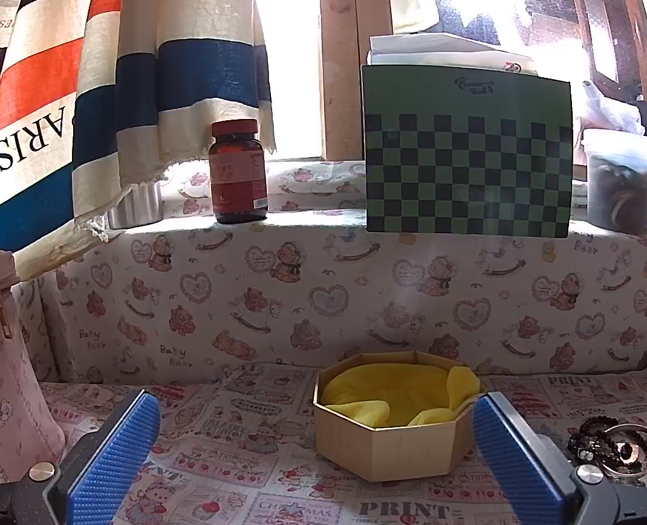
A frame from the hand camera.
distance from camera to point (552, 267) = 29 centimetres
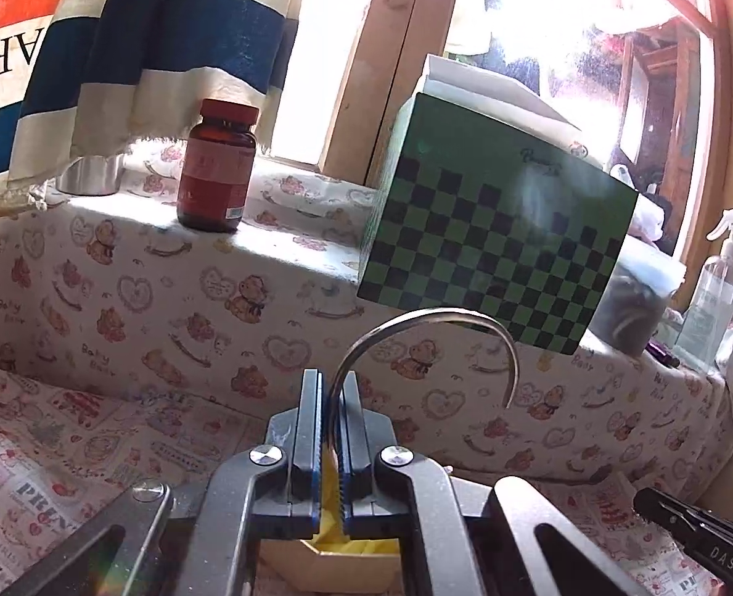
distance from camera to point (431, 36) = 35 centimetres
